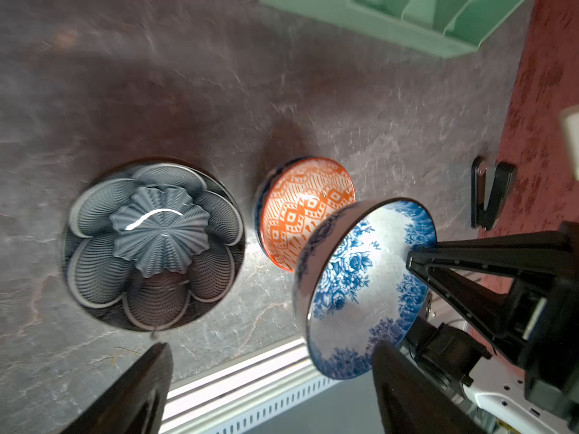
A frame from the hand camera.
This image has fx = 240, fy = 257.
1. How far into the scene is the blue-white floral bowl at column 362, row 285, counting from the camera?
Around 20.8 cm.
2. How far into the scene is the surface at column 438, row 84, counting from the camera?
Around 40.9 cm.
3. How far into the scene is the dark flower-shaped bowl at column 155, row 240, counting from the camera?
Around 19.5 cm.
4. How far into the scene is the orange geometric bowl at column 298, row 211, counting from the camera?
Around 30.6 cm.
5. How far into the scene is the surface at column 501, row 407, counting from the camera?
Around 32.7 cm.
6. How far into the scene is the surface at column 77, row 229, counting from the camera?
Around 13.7 cm.
